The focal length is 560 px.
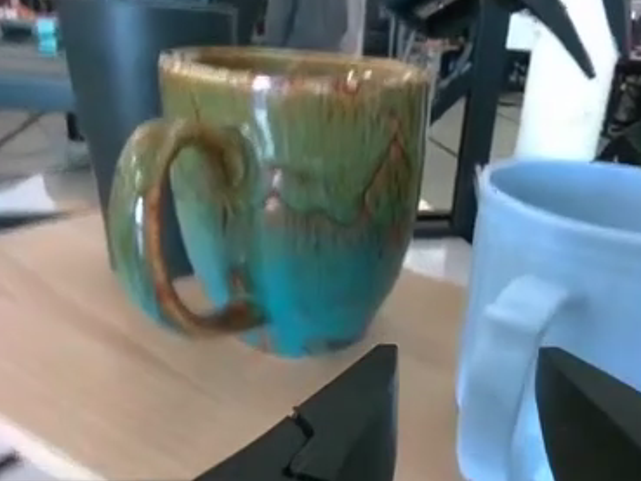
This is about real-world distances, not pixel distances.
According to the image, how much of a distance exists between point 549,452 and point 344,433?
0.043m

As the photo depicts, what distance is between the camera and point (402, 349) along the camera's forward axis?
248 mm

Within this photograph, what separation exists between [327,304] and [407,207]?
0.156 feet

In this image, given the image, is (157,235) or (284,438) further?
(157,235)

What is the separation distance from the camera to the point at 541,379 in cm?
9.6

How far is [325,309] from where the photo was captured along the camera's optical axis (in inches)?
8.44

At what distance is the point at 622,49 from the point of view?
0.845 feet

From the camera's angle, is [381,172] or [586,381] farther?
[381,172]

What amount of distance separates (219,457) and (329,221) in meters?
0.084

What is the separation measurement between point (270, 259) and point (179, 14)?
0.402 ft

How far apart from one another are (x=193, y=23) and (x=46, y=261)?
147 millimetres

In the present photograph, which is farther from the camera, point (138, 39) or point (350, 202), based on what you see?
point (138, 39)

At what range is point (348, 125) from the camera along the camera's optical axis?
182mm

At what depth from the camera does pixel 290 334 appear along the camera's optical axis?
221 mm

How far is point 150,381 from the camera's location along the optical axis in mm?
220

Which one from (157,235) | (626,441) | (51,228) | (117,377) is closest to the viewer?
(626,441)

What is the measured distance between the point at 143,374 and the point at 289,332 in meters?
0.057

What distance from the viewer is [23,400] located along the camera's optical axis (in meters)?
0.209

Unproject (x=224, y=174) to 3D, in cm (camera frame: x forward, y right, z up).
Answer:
(18.8, -2.9, 2.1)

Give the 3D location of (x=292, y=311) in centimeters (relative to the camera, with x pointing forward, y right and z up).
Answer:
(21.2, -0.9, -2.6)

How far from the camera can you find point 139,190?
15.6cm

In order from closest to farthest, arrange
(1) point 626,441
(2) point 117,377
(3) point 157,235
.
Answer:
(1) point 626,441 < (3) point 157,235 < (2) point 117,377

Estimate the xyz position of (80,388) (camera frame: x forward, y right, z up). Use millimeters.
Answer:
(215, -84, -53)
